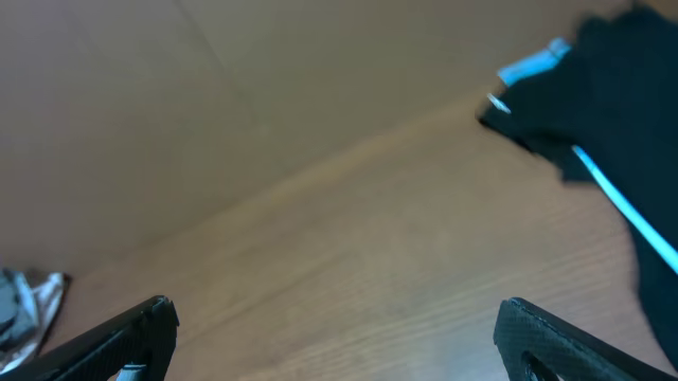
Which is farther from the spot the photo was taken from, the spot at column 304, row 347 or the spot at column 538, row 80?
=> The spot at column 538, row 80, I'd say.
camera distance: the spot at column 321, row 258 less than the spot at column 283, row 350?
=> No.
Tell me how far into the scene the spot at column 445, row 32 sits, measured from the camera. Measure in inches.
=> Depth: 22.2 in.
